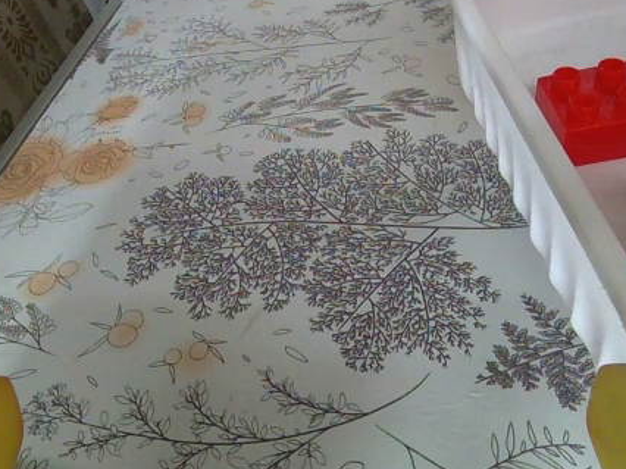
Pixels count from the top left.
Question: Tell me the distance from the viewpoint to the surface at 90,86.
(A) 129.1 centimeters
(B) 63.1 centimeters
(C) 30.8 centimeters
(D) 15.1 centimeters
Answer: C

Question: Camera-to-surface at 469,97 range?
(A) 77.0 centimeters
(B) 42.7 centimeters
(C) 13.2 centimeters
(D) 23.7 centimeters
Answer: D

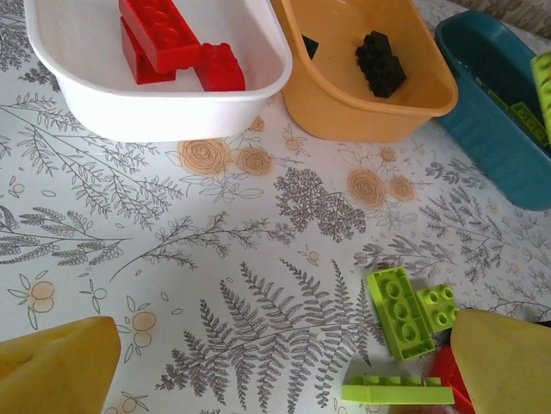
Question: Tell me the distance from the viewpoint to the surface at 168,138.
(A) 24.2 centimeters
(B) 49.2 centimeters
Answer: A

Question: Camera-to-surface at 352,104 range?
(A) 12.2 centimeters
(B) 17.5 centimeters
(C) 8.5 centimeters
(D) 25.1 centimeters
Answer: D

